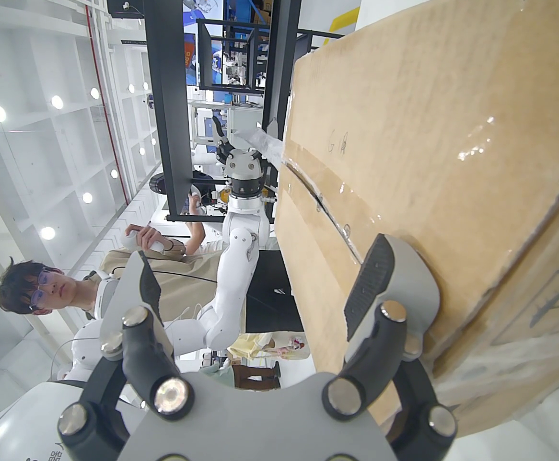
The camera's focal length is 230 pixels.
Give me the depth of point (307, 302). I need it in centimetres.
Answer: In this image, the depth of point (307, 302) is roughly 22.1 cm.
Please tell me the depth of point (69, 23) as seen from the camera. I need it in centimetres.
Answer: Point (69, 23) is at a depth of 298.1 cm.
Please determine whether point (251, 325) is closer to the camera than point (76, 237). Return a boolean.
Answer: True
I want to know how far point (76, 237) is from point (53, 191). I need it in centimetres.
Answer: Between point (76, 237) and point (53, 191), the distance is 86.0 cm.
